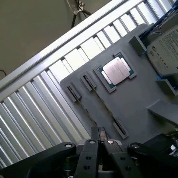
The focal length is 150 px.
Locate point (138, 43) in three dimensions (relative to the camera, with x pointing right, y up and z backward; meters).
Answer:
(0.086, 0.079, -0.254)

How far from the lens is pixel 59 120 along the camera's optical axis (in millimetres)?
305

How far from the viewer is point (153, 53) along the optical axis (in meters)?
0.251

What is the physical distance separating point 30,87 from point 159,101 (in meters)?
0.265

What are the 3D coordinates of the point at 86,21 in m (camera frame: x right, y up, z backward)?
(-0.006, 0.136, -0.295)

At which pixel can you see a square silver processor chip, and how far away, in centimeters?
(116, 70), 27.5 centimeters

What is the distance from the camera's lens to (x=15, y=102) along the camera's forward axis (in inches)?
12.03

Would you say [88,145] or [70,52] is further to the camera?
[70,52]

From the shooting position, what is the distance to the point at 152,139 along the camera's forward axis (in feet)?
0.873

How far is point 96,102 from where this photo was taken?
29.3cm

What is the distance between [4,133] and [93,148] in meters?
0.287

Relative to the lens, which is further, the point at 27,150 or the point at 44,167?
the point at 27,150

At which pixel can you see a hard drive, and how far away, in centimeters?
[176,46], 19.2 centimeters

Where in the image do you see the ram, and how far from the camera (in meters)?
(104, 106), 0.293 meters

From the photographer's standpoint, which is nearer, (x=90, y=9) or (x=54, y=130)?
(x=54, y=130)

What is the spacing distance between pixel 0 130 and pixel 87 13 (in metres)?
0.719

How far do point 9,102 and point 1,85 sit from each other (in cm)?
3.9

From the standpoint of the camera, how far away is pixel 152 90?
11.38 inches

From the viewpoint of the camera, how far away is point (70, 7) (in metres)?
1.137

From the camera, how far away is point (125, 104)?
292mm
